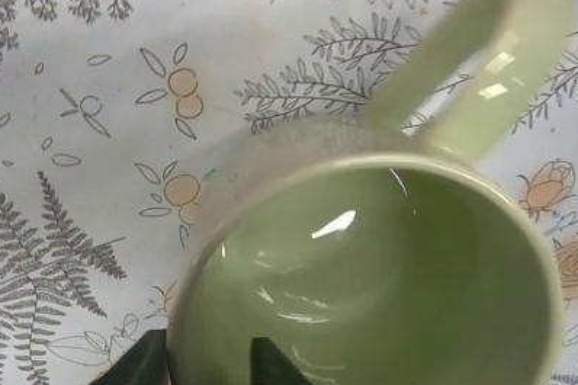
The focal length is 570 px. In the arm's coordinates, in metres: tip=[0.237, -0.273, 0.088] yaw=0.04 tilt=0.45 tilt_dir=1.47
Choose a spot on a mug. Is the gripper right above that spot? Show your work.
Mug: at (356, 244)
Going straight down, the gripper lands at: (208, 347)
Gap right in the picture ≈ 0.051 m
Gap up in the picture ≈ 0.010 m
Picture right, in the arm's axes = (cos(yaw), sin(yaw)) = (cos(0.04), sin(0.04)) = (0.999, 0.040)
Picture up, in the arm's axes = (-sin(yaw), cos(yaw)) = (-0.040, 0.999)
Move = gap right × picture right + gap up × picture up = 0.051 × (0.999, 0.040) + 0.010 × (-0.040, 0.999) = (0.051, 0.012) m
Goal = tip + move = (0.237, -0.273) + (0.051, 0.012) = (0.288, -0.261) m
Length of the move = √(0.051² + 0.012²) = 0.052 m
Lined up (within 0.02 m)? 0.052 ≥ 0.02, so no
